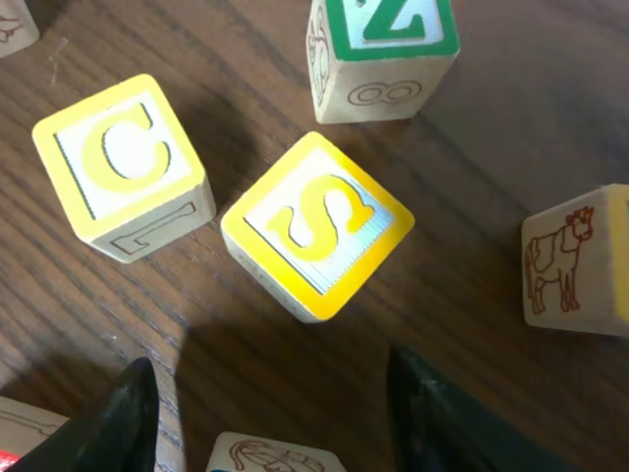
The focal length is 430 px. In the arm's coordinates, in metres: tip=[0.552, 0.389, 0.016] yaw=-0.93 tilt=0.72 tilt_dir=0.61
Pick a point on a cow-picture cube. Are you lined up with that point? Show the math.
Cow-picture cube: at (579, 268)
Spot straight below the gripper: (258, 386)
Offset right in the image ≈ 0.072 m
Offset up in the image ≈ 0.026 m
Image right, in the arm's axes = (cos(yaw), sin(yaw)) = (cos(-0.93), sin(-0.93)) = (0.598, -0.802)
Image up, in the arm's axes = (-sin(yaw), cos(yaw)) = (0.802, 0.598)
Move = offset right × image right + offset up × image up = 0.072 × (0.598, -0.802) + 0.026 × (0.802, 0.598) = (0.064, -0.042) m
Target = tip + move = (0.552, 0.389) + (0.064, -0.042) = (0.616, 0.347) m
Distance to move = √(0.064² + (-0.042)²) = 0.077 m
Lined up (within 0.02 m)? 0.077 ≥ 0.02, so no
